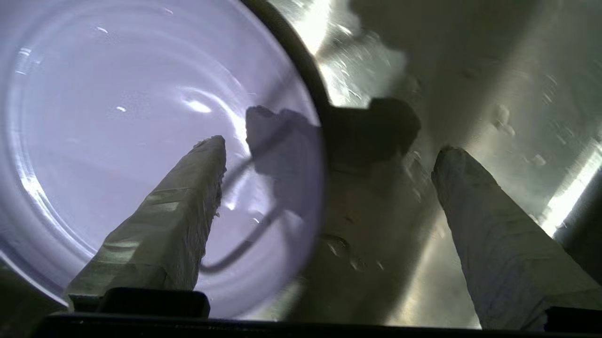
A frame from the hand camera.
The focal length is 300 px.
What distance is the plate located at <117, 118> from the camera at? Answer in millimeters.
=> 168 millimeters
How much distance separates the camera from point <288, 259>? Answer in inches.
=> 6.9 inches
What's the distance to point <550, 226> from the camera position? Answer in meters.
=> 0.155 meters
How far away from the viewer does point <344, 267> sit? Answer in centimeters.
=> 18.4 centimeters
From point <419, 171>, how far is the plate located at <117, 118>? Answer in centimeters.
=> 16.9 centimeters
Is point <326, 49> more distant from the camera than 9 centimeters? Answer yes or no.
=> yes
